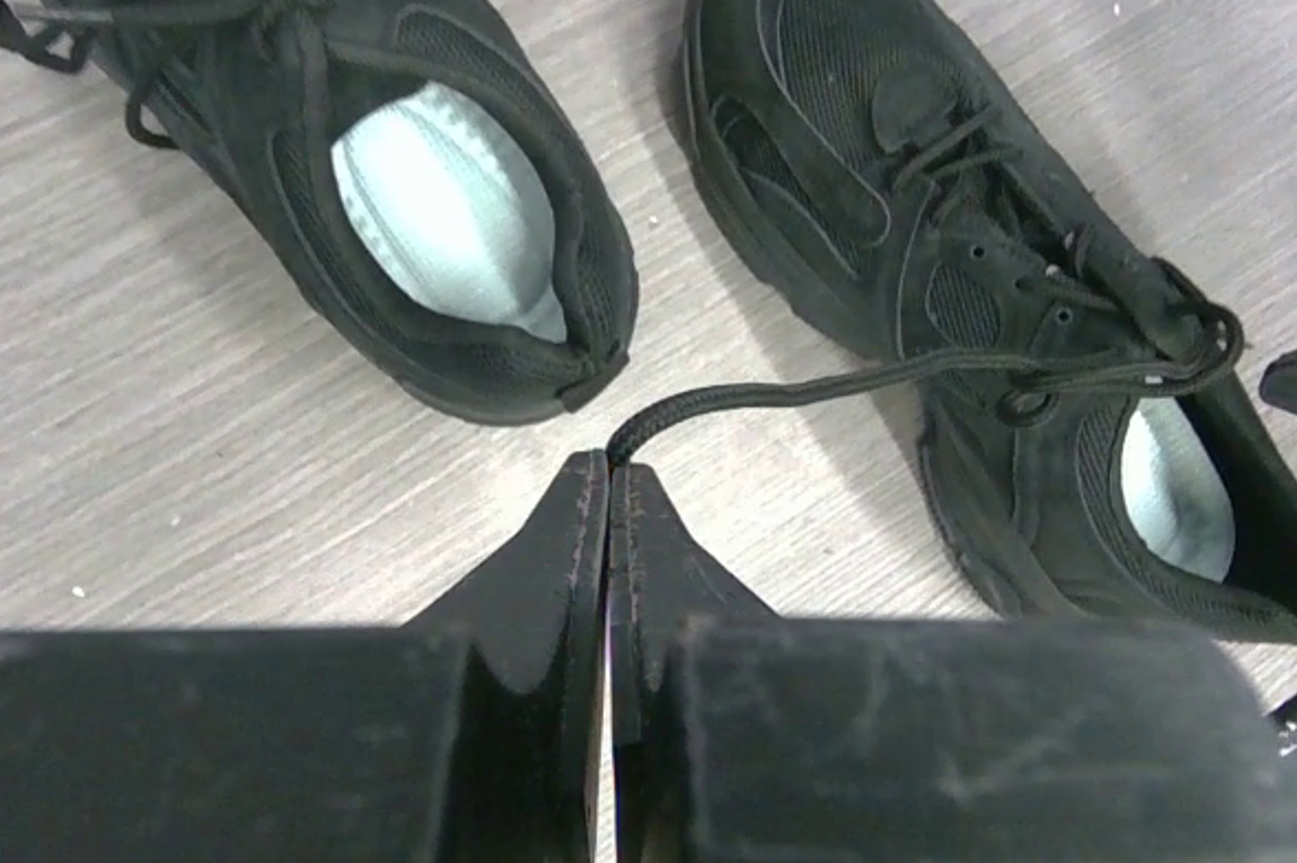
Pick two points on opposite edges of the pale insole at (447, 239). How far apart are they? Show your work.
Real size ≈ 4.6 cm
Edge pixels: (393, 281), (536, 174)
Size in the image = √((536 - 393)² + (281 - 174)²) = 179 px
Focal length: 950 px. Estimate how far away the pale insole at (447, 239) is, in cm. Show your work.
Depth = focal length · real size / size in the image = 950 · 4.6 / 179 = 24.4 cm
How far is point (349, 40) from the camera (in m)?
0.210
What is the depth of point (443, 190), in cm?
23.8
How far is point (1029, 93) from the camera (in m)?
0.367
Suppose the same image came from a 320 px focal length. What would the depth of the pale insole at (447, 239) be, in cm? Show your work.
Depth = focal length · real size / size in the image = 320 · 4.6 / 179 = 8.2 cm
